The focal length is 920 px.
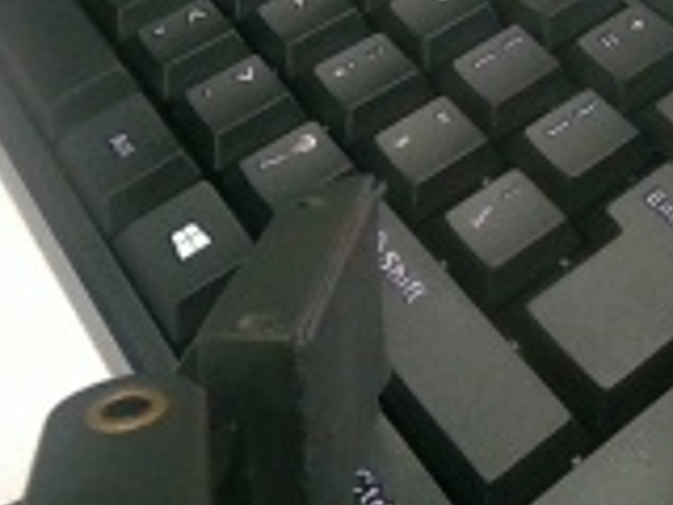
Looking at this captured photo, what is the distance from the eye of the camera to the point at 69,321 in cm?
16.1

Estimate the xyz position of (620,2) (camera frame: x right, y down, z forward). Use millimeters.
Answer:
(50, -44, 153)

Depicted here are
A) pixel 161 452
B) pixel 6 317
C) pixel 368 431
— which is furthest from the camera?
pixel 6 317

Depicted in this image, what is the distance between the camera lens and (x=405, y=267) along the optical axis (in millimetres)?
131

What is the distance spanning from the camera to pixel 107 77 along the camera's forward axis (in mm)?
164

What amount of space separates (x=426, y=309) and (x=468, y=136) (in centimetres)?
3.0

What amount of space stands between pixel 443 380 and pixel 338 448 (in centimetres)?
4.0

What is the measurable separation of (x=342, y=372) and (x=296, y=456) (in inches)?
0.41

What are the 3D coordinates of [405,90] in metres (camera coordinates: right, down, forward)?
(0.012, -0.027, 0.150)

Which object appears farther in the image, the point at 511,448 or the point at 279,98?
the point at 279,98

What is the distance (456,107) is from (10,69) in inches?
3.16

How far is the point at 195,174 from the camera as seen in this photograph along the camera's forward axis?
151 millimetres

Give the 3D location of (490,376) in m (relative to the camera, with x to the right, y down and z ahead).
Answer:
(0.020, 0.016, 0.120)

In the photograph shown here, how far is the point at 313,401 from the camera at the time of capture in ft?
0.250

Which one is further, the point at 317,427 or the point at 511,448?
the point at 511,448

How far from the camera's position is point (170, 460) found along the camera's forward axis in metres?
0.068

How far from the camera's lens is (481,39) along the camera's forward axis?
155mm

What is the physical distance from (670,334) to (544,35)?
6.0 centimetres

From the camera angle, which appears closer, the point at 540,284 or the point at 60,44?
the point at 540,284

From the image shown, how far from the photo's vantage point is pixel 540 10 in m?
0.151

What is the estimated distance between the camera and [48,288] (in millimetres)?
166

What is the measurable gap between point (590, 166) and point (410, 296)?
34 mm

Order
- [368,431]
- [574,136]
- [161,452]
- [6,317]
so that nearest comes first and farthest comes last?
[161,452] < [368,431] < [574,136] < [6,317]
